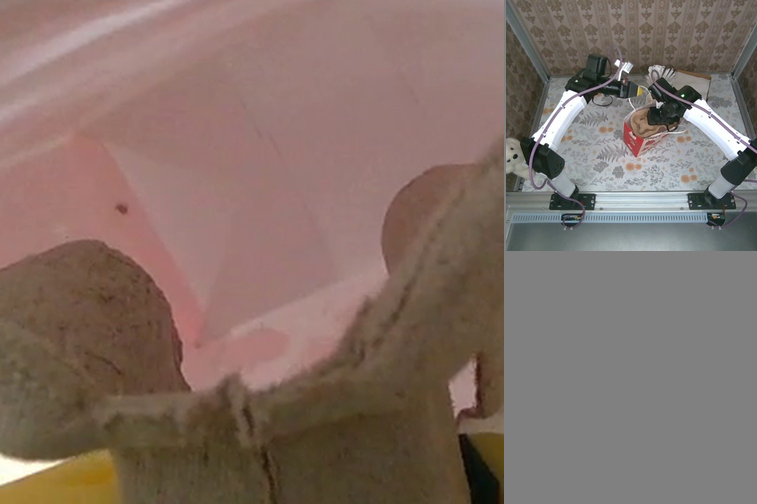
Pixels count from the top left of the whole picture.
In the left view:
Looking at this photo, what's the depth of the spot at pixel column 34, row 490 in inches?
Answer: 3.1 inches
If I'm looking through this camera, how far away is the spot at pixel column 222, row 56 in inches?
Answer: 12.4 inches
Depth reading at the spot at pixel column 386, row 313 in inches?
Answer: 2.7 inches
Of the two, the spot at pixel column 283, row 235 and the spot at pixel column 126, row 501, which one is farther back?
Answer: the spot at pixel column 283, row 235
Would you say the spot at pixel column 488, row 497 lies more than 1 inch from where the camera is? Yes or no?
Answer: yes
Could you estimate how far the spot at pixel column 278, row 434 is from the camera in inches?
Answer: 2.6 inches
